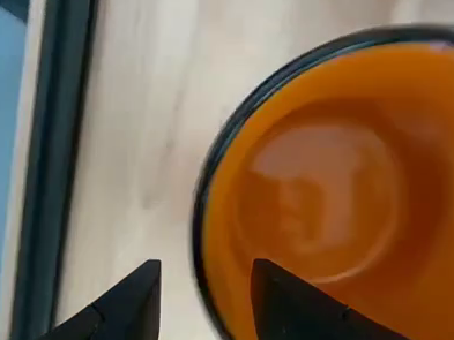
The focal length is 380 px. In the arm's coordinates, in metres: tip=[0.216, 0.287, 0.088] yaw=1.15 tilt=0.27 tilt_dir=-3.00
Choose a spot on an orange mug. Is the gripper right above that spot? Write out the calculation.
Orange mug: at (367, 188)
Spot straight below the gripper: (209, 273)
Gap right in the image ≈ 0.065 m
Gap up in the image ≈ 0.023 m
Image right, in the arm's axes = (cos(yaw), sin(yaw)) = (cos(1.15), sin(1.15)) = (0.408, 0.913)
Image up, in the arm's axes = (-sin(yaw), cos(yaw)) = (-0.913, 0.408)
Move = gap right * image right + gap up * image up = 0.065 * (0.408, 0.913) + 0.023 * (-0.913, 0.408) = (0.006, 0.069) m
New position = tip + move = (0.216, 0.287) + (0.006, 0.069) = (0.222, 0.356) m
Length of the move = sqrt(0.006^2 + 0.069^2) = 0.069 m
Lined up (within 0.02 m)? 0.069 >= 0.02, so no
